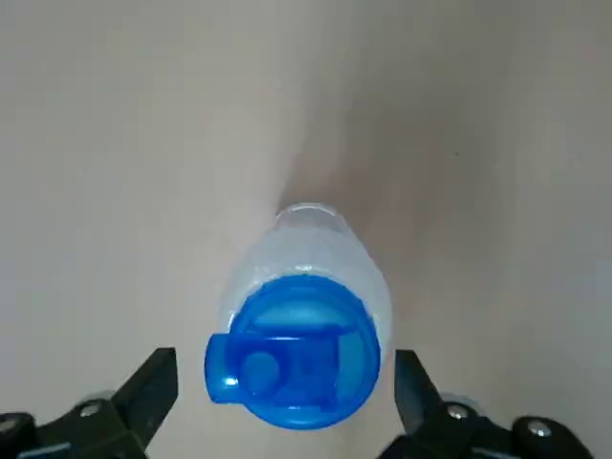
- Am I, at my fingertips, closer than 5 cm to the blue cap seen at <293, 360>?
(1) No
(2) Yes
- (2)
